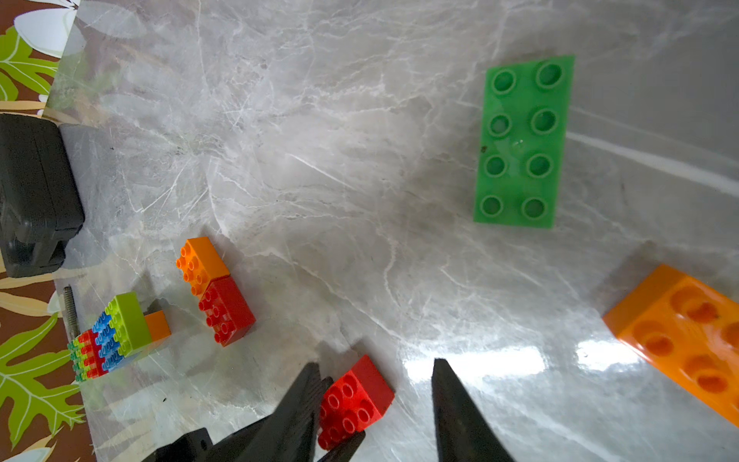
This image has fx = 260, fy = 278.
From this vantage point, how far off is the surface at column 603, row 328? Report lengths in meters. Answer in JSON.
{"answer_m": 0.119}
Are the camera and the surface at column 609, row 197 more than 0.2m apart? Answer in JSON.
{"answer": false}
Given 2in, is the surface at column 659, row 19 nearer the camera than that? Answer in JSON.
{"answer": false}
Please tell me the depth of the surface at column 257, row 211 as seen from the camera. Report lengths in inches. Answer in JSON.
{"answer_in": 8.9}
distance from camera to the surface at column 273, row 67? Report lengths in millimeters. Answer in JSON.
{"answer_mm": 200}
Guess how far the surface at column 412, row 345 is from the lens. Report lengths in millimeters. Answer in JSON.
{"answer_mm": 166}
